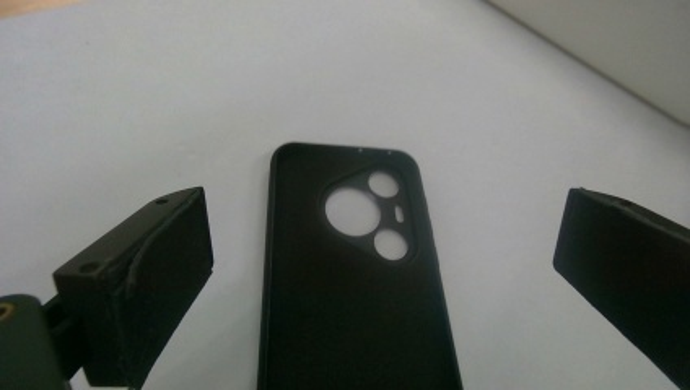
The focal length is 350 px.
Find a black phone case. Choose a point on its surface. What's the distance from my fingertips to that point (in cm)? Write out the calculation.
Where the fingertips would meet: at (376, 201), depth ≈ 11.2 cm
Black phone case: at (355, 325), depth ≈ 15.0 cm
Ahead = object depth − fingertip depth = 15.0 − 11.2 = 3.8 cm
Right of the fingertips ≈ -0.5 cm
Down from the fingertips ≈ 5.4 cm
Distance = √(ahead² + right² + down²) = √(3.8² + (-0.5)² + 5.4²) = 6.6 cm
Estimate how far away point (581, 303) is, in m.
0.183
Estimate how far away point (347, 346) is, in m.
0.145
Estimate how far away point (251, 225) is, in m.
0.168
